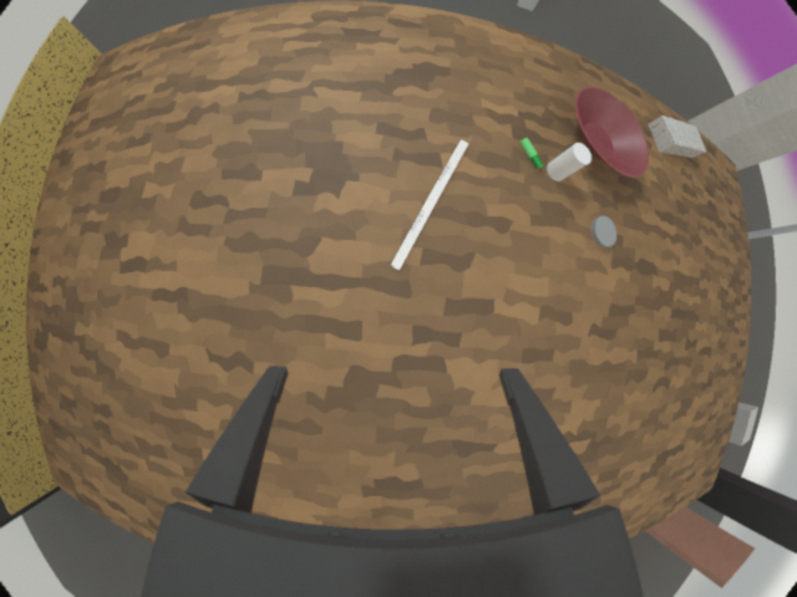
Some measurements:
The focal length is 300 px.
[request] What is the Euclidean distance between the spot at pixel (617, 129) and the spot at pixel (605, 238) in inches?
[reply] 9
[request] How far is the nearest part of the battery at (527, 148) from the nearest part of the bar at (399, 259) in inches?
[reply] 3
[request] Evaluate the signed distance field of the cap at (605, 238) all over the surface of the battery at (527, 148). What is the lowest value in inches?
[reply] 5
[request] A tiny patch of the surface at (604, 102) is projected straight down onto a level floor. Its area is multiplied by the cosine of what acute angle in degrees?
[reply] 46
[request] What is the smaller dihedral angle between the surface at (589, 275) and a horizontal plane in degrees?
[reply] 0
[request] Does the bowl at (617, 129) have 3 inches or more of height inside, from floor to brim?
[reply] no
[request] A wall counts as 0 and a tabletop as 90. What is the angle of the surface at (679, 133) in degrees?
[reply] 90
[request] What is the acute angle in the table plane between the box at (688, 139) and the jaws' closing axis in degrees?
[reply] 13
